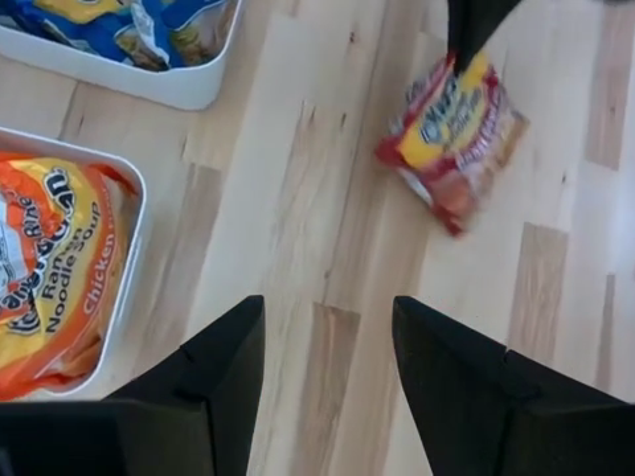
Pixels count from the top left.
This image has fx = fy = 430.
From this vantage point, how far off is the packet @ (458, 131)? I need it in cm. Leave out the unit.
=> 33
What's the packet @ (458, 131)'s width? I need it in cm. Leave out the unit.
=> 9
